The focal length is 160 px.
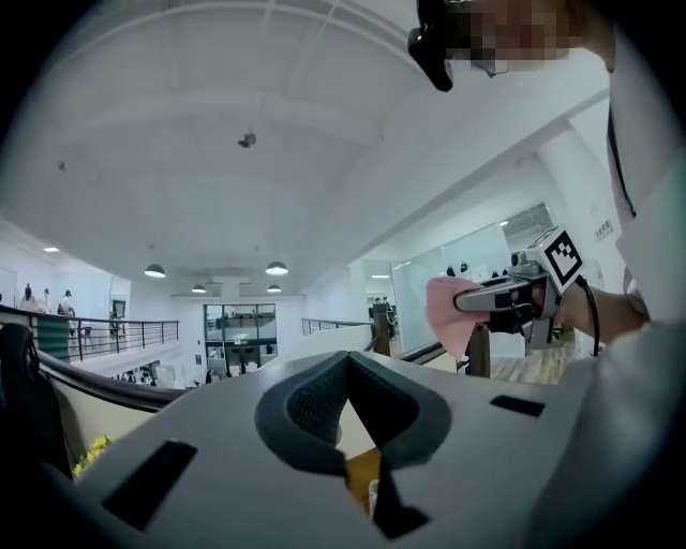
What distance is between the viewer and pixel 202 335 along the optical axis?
183.60 inches

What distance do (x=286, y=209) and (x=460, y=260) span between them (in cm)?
391.6

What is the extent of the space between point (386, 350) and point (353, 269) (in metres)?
1.835

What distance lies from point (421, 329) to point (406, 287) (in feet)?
3.705

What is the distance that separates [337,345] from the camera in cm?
200.1

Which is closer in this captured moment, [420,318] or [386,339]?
[386,339]

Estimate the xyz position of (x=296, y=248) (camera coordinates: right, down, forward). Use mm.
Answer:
(-1540, -760, 4764)

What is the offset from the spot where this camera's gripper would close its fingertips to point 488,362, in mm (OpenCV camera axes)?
(1201, 718, 908)

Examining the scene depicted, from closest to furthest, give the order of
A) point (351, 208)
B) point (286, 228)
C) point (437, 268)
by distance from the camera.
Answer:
1. point (351, 208)
2. point (437, 268)
3. point (286, 228)

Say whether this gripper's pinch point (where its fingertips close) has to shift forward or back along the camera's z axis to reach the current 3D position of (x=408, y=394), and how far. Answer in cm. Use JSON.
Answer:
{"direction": "back", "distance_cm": 5.5}

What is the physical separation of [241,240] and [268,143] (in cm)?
286.1

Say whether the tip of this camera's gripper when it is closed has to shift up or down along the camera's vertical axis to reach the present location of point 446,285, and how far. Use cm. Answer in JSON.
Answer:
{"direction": "up", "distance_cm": 3.5}

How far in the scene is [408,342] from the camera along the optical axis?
3721 millimetres

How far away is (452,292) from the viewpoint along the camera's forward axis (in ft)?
0.680

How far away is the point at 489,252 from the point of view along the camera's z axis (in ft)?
8.141

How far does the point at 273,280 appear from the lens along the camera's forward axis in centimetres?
584.3

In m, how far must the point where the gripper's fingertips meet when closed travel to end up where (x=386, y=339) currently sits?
2.397

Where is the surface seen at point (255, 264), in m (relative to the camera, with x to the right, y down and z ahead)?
(-3.050, -0.297, 4.982)

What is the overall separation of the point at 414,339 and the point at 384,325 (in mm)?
1976

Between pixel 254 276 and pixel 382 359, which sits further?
pixel 254 276

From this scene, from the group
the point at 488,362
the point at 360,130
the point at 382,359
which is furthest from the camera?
the point at 360,130

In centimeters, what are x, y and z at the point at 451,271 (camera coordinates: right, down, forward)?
(226.8, -3.0, 315.9)

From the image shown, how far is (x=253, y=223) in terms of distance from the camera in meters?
3.502

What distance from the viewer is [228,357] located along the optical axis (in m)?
5.074

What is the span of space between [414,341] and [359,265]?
232.7 centimetres

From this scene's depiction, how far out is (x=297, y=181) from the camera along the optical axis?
273.0 centimetres

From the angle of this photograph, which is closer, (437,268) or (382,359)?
(382,359)
